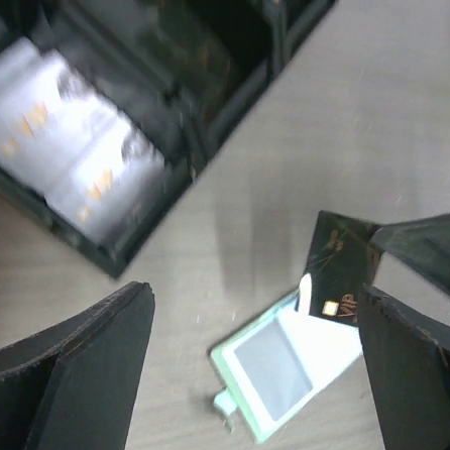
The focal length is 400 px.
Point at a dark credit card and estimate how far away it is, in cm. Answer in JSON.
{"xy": [341, 259], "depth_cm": 29.1}
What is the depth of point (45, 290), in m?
0.296
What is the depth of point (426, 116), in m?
0.506
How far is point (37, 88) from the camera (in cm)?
28.3
